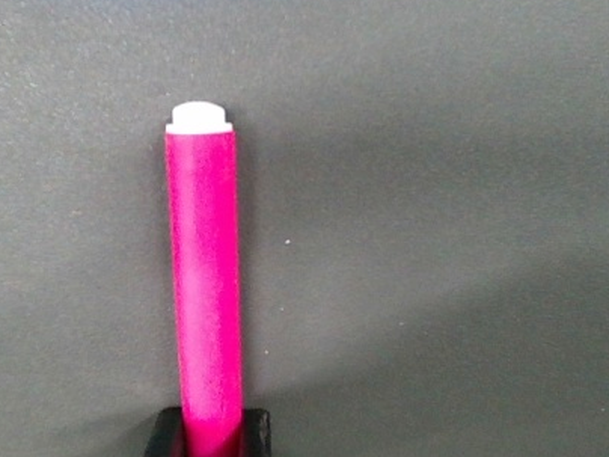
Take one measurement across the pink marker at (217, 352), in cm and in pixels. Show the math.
Physical size ≈ 1.5 cm
Edge pixels: (178, 354), (240, 351)
Apparent size = √((240 - 178)² + (354 - 351)²) = 62 px
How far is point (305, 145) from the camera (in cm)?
14.2
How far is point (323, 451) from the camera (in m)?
0.163
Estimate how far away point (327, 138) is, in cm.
14.2
